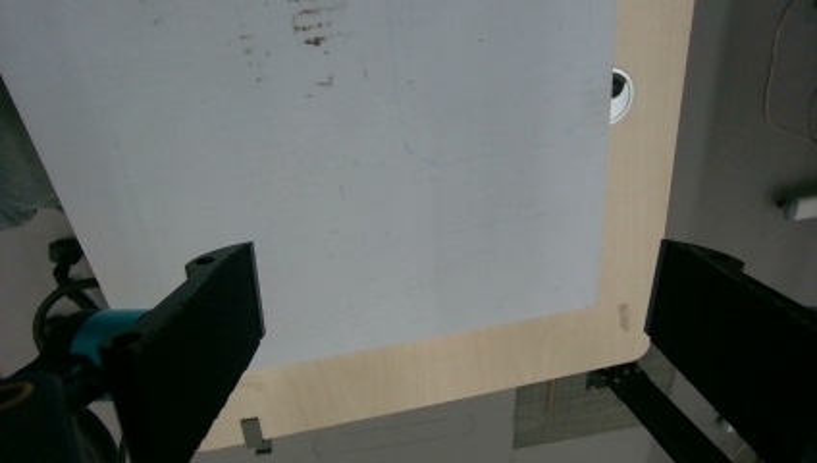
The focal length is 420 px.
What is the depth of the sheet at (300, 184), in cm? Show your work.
Physical span ≈ 50.5 cm
Endpoints: (54, 184), (604, 184)
Span in pixels = 604 − 54 = 550 px
Distance from the camera = focal length × physical span / span in pixels = 420 × 50.5 / 550 = 38.6 cm
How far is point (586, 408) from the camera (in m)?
1.498
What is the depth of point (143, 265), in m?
0.386
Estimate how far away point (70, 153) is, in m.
0.343
